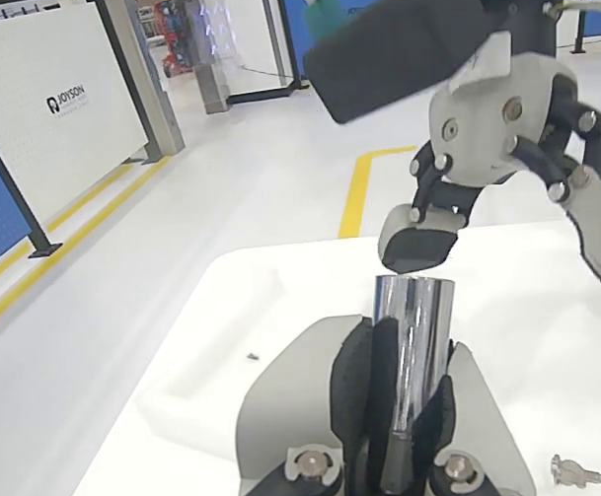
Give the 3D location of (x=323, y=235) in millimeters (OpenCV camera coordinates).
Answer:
(107, -57, 2294)

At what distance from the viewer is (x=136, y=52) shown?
3.916m

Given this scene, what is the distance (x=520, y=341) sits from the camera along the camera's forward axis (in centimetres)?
47.9

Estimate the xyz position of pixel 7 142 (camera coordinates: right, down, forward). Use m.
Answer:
(-1.512, -0.532, 2.756)

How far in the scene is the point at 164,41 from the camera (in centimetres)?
509.1

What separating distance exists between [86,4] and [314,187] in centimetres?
199.2

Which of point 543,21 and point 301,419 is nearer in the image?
point 301,419

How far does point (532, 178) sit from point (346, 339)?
262.7 cm

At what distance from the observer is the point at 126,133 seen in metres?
3.842

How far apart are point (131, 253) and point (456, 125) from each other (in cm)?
248.7

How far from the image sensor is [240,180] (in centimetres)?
326.5

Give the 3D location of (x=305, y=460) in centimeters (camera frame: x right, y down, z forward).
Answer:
(0.0, 3.6, 7.7)

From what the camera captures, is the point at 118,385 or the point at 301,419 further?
the point at 118,385

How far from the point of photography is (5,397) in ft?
5.506

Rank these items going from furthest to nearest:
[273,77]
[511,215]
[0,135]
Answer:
1. [273,77]
2. [0,135]
3. [511,215]

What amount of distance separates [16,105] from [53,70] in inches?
16.20

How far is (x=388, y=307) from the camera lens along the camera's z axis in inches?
4.03

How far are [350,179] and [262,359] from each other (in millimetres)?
2412

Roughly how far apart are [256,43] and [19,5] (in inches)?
98.33

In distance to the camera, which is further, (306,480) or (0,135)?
(0,135)

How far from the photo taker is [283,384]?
0.088 meters

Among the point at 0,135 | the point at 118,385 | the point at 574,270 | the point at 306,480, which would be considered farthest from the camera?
the point at 0,135

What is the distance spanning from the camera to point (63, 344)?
1.915 m
